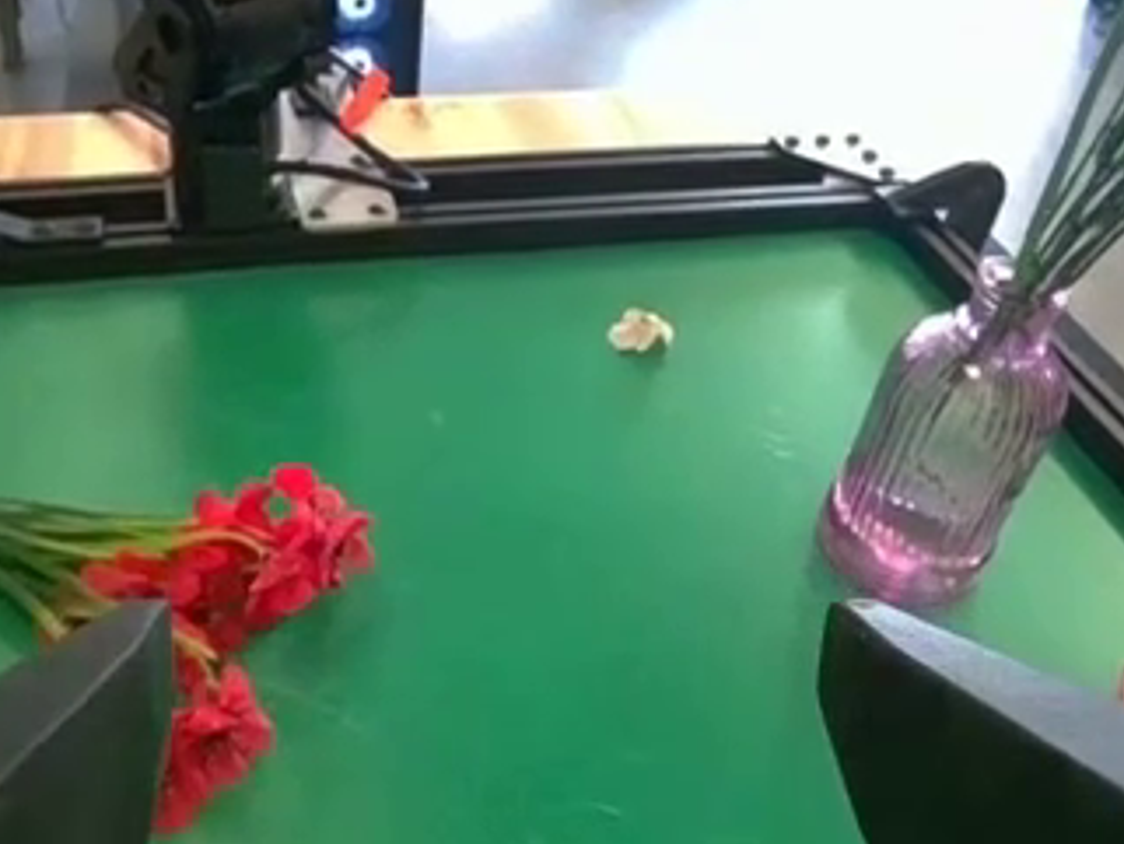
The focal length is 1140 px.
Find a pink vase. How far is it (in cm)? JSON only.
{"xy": [971, 390], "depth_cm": 38.4}
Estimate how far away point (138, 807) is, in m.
0.092
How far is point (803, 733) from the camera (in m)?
0.392
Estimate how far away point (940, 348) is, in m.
0.390
